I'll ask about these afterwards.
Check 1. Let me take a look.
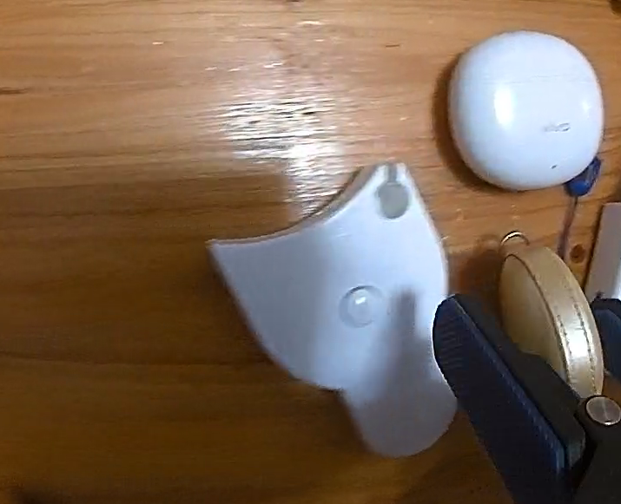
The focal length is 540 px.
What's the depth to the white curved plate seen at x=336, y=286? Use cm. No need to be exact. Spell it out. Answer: Thirteen centimetres
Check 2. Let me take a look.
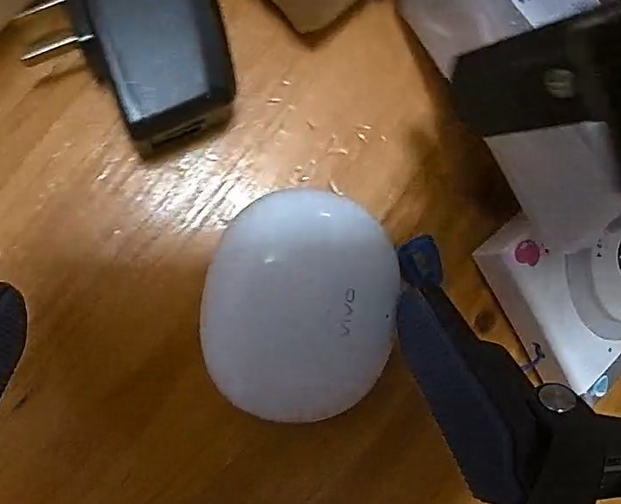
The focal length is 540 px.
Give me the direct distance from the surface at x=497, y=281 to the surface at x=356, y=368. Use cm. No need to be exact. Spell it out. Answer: Five centimetres
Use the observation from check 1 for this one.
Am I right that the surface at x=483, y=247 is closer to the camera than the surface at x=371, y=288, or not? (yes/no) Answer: No
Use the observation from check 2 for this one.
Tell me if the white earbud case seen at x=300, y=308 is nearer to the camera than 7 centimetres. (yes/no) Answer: No
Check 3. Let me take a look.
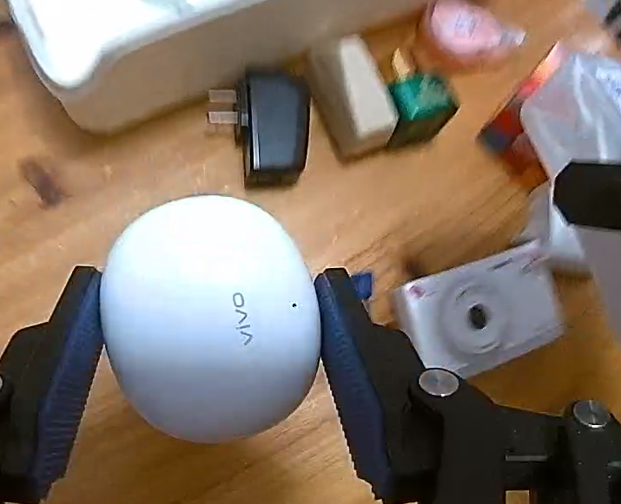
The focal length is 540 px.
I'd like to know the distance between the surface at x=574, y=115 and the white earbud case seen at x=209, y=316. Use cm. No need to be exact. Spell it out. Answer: Thirteen centimetres
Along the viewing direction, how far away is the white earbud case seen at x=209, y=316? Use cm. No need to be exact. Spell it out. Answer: Ten centimetres
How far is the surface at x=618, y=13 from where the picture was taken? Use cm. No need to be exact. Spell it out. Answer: One hundred two centimetres
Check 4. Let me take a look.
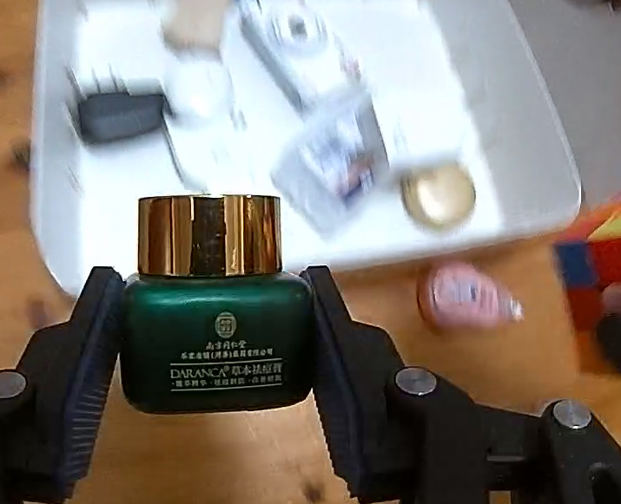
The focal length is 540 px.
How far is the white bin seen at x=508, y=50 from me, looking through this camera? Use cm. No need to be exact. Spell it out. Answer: Thirty-three centimetres
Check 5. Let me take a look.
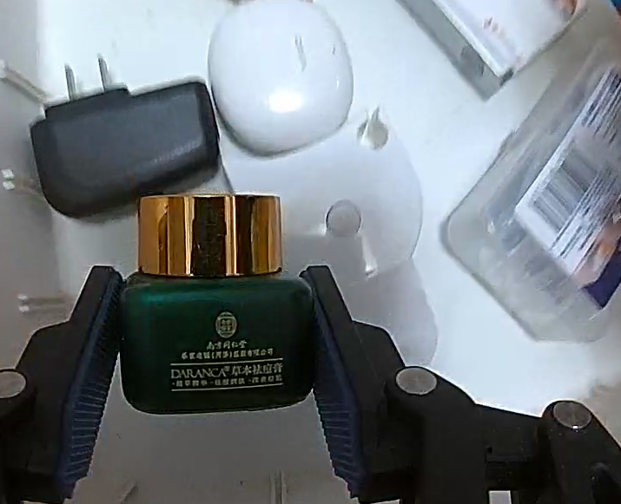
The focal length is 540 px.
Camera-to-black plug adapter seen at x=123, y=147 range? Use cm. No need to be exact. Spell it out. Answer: Fifteen centimetres
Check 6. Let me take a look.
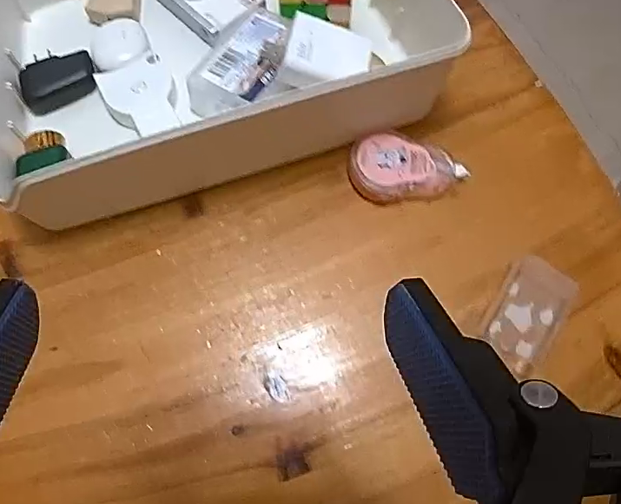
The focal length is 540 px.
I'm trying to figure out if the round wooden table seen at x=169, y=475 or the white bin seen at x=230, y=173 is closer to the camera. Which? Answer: The round wooden table
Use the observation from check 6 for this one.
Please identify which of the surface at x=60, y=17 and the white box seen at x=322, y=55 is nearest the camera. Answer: The white box seen at x=322, y=55
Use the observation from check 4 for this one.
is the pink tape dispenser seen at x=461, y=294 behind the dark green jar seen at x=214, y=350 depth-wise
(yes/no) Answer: Yes
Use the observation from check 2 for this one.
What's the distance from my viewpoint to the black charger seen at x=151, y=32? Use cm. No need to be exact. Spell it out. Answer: Eleven centimetres
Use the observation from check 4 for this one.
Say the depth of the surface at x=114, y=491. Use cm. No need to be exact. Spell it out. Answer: Twenty-eight centimetres
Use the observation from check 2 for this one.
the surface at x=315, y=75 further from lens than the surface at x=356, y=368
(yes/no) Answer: Yes
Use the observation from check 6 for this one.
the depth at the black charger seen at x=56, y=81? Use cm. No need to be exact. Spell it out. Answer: Thirty-four centimetres
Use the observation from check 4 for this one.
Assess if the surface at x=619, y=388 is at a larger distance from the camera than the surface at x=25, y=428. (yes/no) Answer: Yes
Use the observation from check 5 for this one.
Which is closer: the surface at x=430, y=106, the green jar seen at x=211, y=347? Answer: The green jar seen at x=211, y=347
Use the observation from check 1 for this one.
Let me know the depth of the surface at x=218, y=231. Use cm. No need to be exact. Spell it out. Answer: Fourteen centimetres
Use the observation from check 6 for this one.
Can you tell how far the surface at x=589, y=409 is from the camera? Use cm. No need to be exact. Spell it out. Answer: Thirty centimetres
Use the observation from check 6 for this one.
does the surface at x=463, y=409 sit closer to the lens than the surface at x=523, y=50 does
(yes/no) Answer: Yes
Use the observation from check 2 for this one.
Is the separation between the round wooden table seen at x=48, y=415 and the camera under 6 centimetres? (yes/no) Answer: No
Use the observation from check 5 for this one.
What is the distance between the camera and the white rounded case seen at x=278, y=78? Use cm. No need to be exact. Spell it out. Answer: Fifteen centimetres
